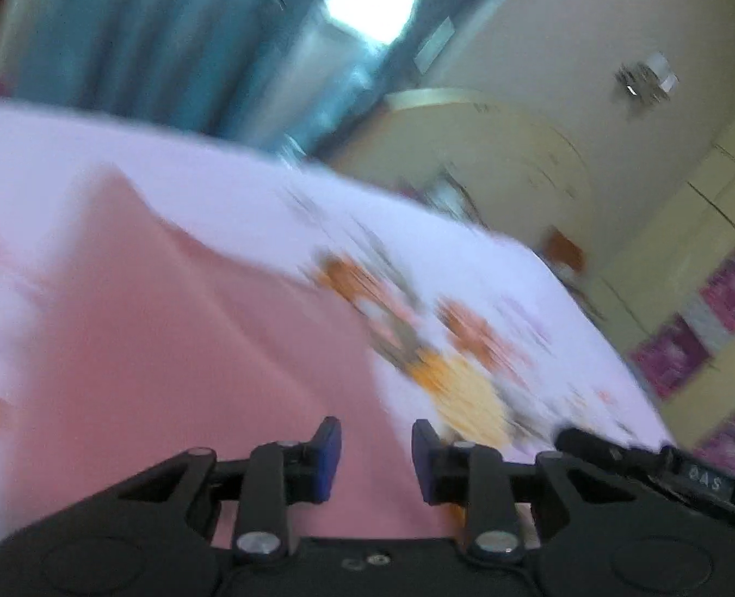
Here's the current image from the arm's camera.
For this photo, is pixel (280, 107) or pixel (621, 130) closer to the camera? Use a full sentence.
Between pixel (621, 130) and pixel (280, 107), the nearer to the camera turns out to be pixel (280, 107).
Which is nearer in depth, pixel (262, 551) or pixel (463, 191)? Use a full sentence.
When pixel (262, 551) and pixel (463, 191) are compared by distance to the camera, the closer is pixel (262, 551).
What depth would a depth sensor at the camera report for pixel (659, 324) in feet? Use a full sentence.
The depth of pixel (659, 324) is 6.4 feet.
Which is closer to the camera if you compare pixel (415, 410) and pixel (723, 263)? Use a full sentence.
Checking pixel (415, 410) against pixel (723, 263), the one with less depth is pixel (415, 410).
If you stretched a string from pixel (723, 263) straight to pixel (659, 324), how long would it be in feet? Use a full sentence.
The real-world distance between pixel (723, 263) and pixel (659, 324) is approximately 1.9 feet.
Taking depth into account, what's the distance between pixel (463, 191) and pixel (415, 410) in feet? Use a full sentence.
The 3D distance between pixel (463, 191) and pixel (415, 410) comes to 4.3 feet.
Could you tell me how far apart pixel (262, 551) and pixel (621, 130) really are in feet? Use a full sentence.
The 3D distance between pixel (262, 551) and pixel (621, 130) comes to 7.0 feet.
